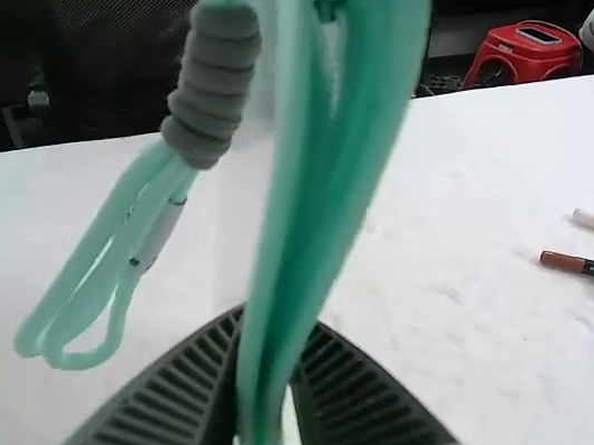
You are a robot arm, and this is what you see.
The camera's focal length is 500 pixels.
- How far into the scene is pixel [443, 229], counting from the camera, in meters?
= 0.366
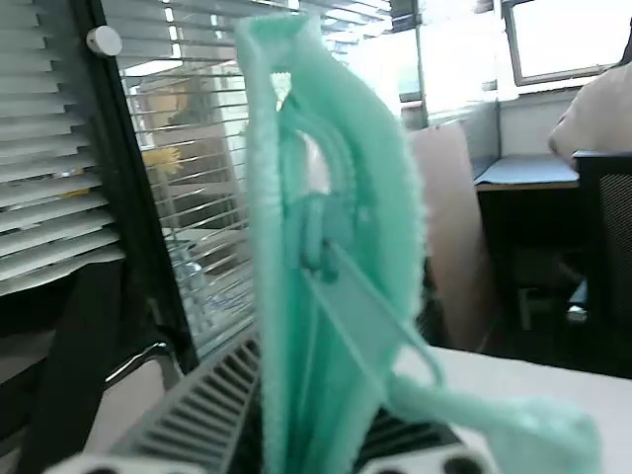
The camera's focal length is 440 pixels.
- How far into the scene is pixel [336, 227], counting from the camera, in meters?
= 0.116
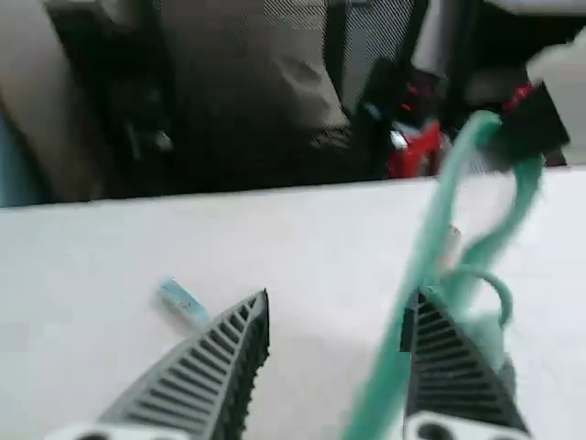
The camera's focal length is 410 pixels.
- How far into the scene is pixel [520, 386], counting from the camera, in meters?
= 0.339
